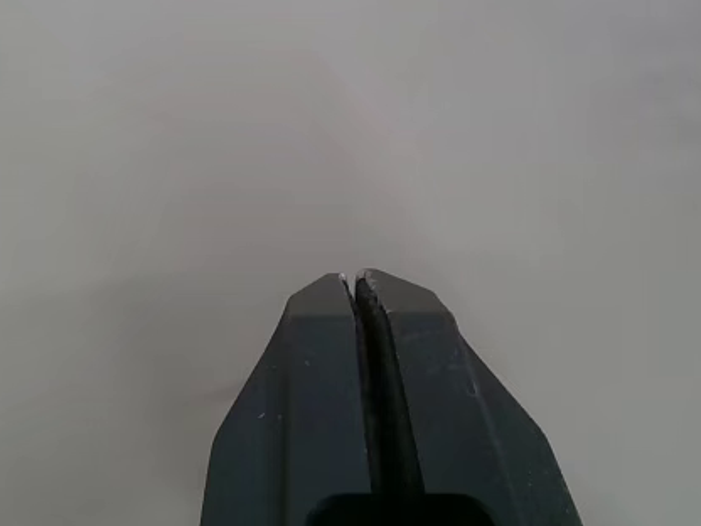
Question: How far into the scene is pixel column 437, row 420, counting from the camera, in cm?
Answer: 6.4 centimetres

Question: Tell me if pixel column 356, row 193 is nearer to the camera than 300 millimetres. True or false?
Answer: True

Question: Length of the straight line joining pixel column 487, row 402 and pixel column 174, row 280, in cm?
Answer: 5.6 centimetres

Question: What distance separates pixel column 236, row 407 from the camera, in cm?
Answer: 6.5 centimetres

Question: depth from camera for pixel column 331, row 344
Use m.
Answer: 0.069 metres

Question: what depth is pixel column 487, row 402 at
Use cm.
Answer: 6.7 centimetres

